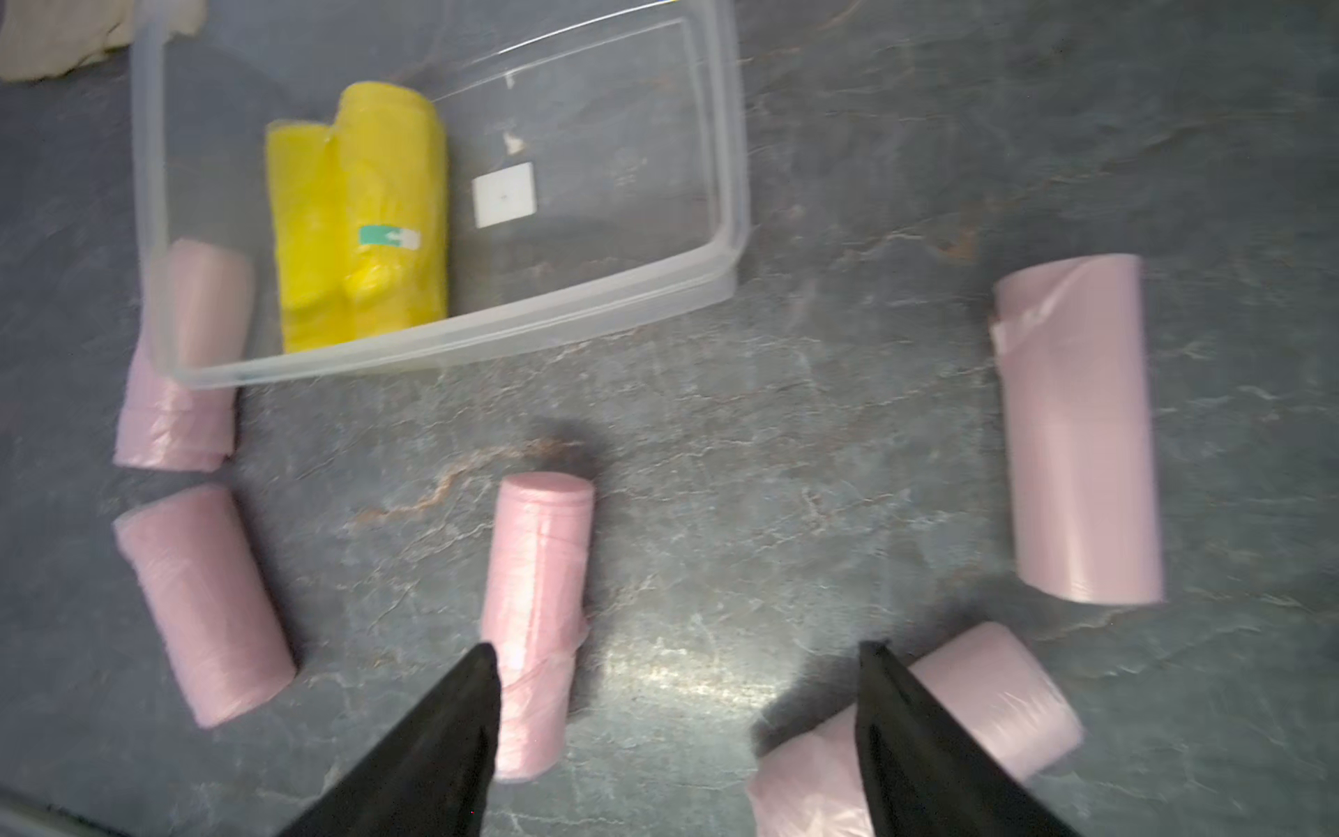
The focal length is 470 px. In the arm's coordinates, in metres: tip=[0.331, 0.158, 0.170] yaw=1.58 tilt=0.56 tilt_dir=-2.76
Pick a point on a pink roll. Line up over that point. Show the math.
Pink roll: pixel (178, 538)
Going straight down, the gripper lands at: (739, 531)
Gap right in the picture ≈ -0.347 m
Gap up in the picture ≈ -0.016 m
Picture right, in the arm's axes = (cos(yaw), sin(yaw)) = (cos(1.58), sin(1.58)) = (-0.009, 1.000)
Picture up, in the arm's axes = (-sin(yaw), cos(yaw)) = (-1.000, -0.009)
Move = gap right * picture right + gap up * picture up = -0.347 * (-0.009, 1.000) + (-0.016) * (-1.000, -0.009) = (0.019, -0.347) m
New position = tip + move = (0.331, 0.158) + (0.019, -0.347) = (0.350, -0.189) m
Length of the move = sqrt(0.019^2 + (-0.347)^2) = 0.348 m
Lined up to begin with (within 0.02 m)? 0.348 >= 0.02, so no
